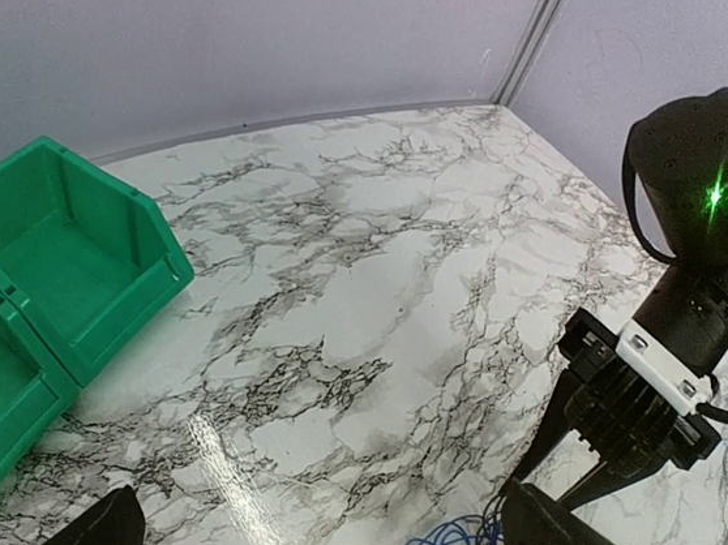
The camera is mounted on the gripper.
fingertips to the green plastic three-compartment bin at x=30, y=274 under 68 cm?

yep

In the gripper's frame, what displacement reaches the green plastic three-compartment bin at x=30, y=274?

24.3 cm left, 3.3 cm down and 22.9 cm forward

